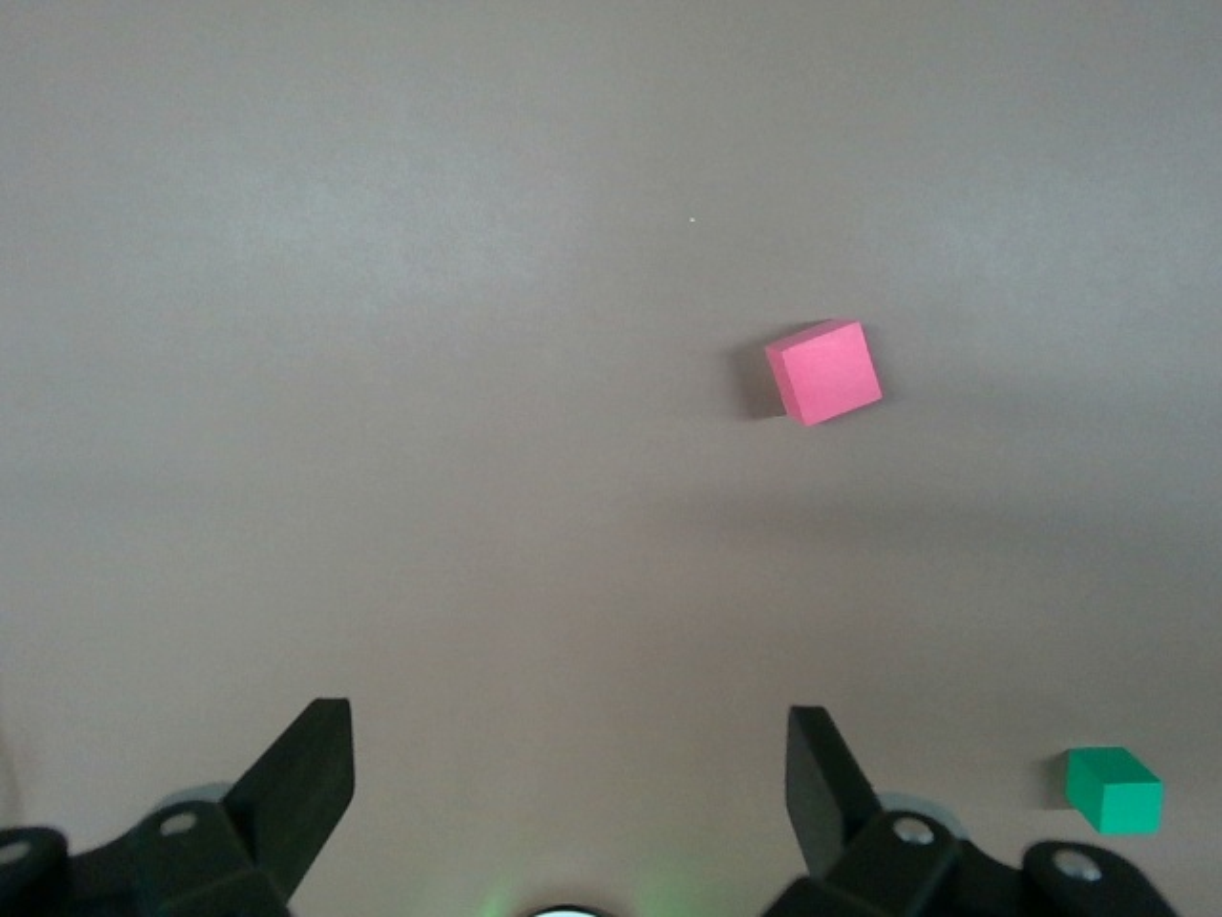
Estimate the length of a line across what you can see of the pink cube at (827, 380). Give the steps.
Actual size ≈ 6.5 cm
Endpoints: (810, 329), (839, 414)
Apparent size = √((839 - 810)² + (414 - 329)²) = 90 px
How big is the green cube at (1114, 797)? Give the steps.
Actual size ≈ 7.1 cm
Endpoints: (1114, 747), (1114, 833)
Apparent size = 833 - 747 = 86 px
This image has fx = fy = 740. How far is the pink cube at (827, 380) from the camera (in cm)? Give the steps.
Distance = focal length · actual size / apparent size = 740 · 6.5 / 90 = 53.4 cm
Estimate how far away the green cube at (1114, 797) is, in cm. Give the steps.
Distance = focal length · actual size / apparent size = 740 · 7.1 / 86 = 61.1 cm
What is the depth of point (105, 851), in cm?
10.7
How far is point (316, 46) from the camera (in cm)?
54.0
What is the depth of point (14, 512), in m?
0.62
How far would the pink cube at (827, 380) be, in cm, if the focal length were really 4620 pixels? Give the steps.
Distance = focal length · actual size / apparent size = 4620 · 6.5 / 90 = 333.7 cm
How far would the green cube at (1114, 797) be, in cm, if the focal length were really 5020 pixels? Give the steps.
Distance = focal length · actual size / apparent size = 5020 · 7.1 / 86 = 414.4 cm
